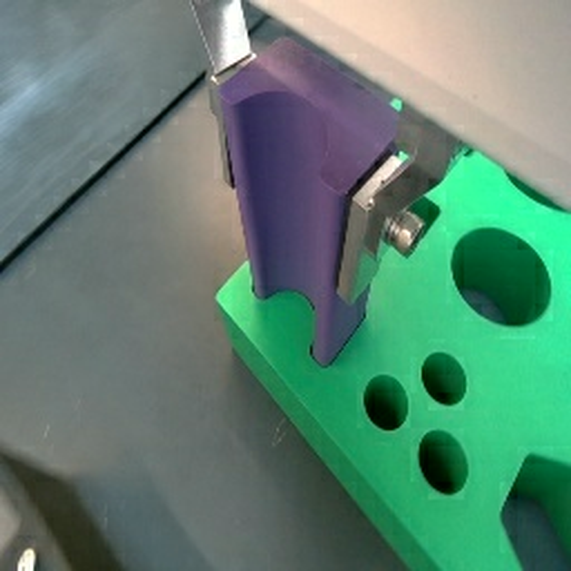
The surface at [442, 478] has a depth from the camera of 18 centimetres.
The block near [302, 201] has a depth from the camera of 15 centimetres.
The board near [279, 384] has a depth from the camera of 19 centimetres.
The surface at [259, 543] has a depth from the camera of 20 centimetres.
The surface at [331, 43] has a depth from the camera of 8 centimetres.
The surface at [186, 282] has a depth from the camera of 28 centimetres.
